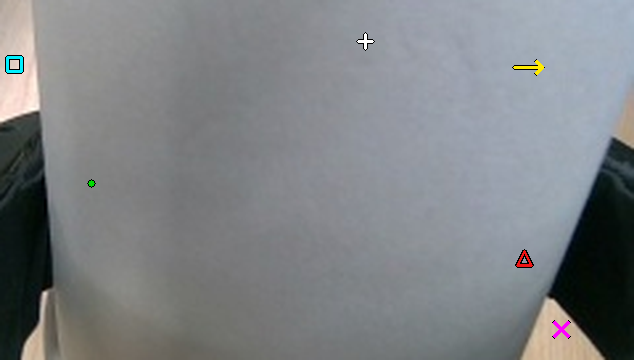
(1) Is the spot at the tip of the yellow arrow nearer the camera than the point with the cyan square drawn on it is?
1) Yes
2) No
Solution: 1
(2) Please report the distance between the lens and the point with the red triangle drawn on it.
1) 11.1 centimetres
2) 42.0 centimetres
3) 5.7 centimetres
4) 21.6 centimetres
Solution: 3
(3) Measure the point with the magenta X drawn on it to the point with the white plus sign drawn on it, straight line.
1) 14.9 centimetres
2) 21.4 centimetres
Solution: 2
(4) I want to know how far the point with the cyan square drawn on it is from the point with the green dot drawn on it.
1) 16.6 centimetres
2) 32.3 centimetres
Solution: 1
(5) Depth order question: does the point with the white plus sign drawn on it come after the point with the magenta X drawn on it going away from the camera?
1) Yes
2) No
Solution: 2
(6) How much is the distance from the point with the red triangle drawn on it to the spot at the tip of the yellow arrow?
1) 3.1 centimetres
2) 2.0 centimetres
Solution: 2
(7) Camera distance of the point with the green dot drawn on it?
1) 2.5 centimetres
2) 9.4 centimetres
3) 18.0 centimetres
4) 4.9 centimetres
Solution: 4
